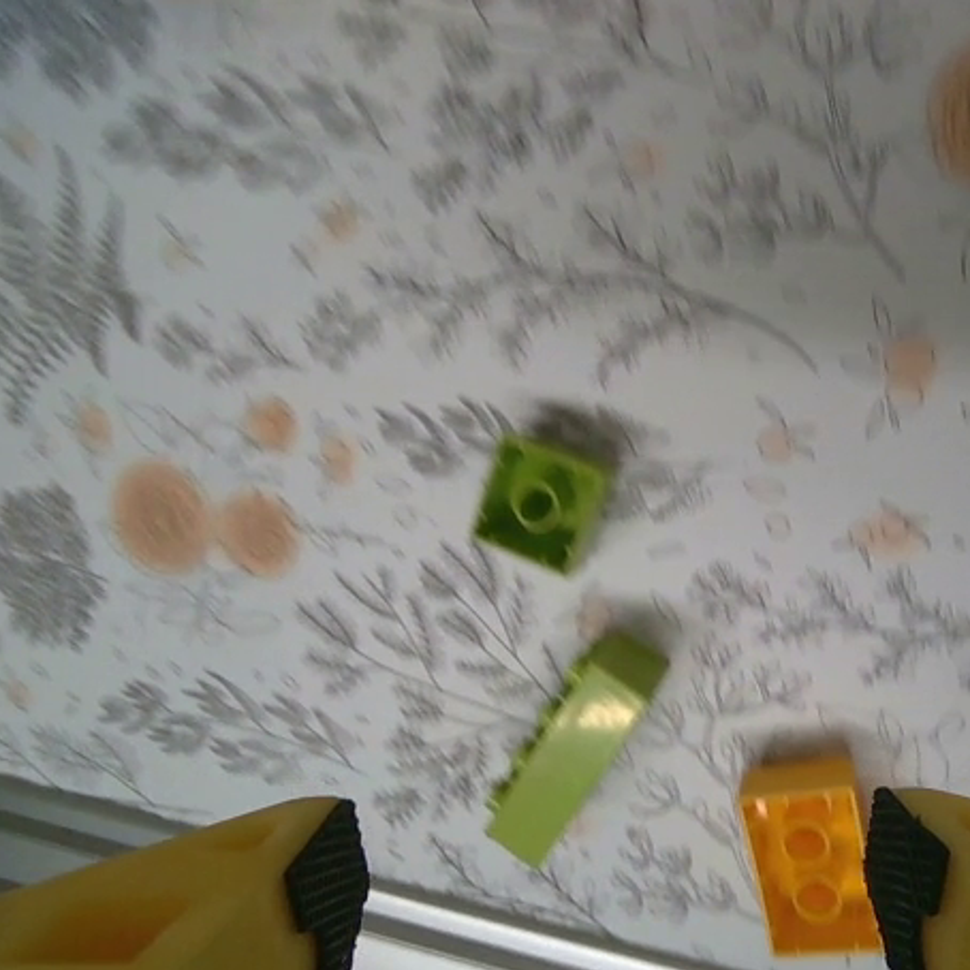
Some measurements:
Query: Longest side of the green lego seen at column 586, row 725 — how long? In metres, please. Roughly is fine. Digits only.
Result: 0.07
Query: If I'm looking through this camera, how far away is the green lego seen at column 586, row 725? In metres, please. Roughly is fine. Digits only.
Result: 0.23
Query: how wide the green lego seen at column 586, row 725 is? In metres, please. Roughly is fine. Digits only.
Result: 0.02
